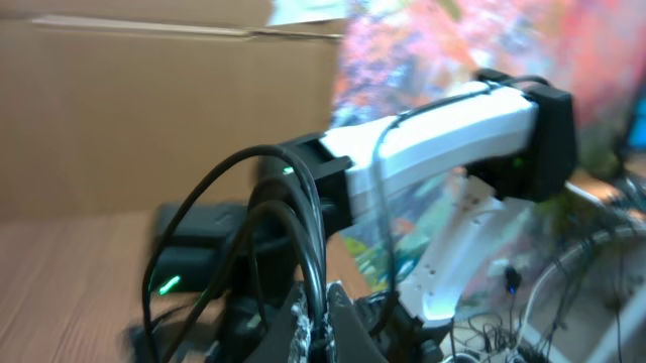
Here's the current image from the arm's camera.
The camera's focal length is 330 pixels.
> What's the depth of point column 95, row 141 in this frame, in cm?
Roughly 72.2 centimetres
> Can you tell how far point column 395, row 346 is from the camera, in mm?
Roughly 426 millimetres
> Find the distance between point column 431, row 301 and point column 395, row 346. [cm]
Roughly 8.3 centimetres
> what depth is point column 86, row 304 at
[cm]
Roughly 58.9 centimetres
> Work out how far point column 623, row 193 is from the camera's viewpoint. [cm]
Roughly 119.5 centimetres
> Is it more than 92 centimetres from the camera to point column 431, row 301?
No
